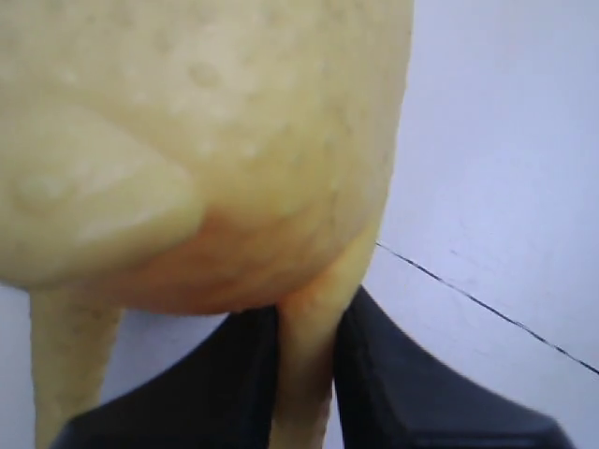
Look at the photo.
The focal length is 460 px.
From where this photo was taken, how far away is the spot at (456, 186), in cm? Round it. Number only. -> 26
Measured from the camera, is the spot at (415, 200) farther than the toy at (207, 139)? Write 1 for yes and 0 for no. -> 1
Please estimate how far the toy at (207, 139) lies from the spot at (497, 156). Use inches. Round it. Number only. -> 10
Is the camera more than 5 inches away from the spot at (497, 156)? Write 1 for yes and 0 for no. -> 1
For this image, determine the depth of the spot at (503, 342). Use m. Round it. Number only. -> 0.24
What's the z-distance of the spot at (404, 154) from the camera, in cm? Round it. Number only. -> 27
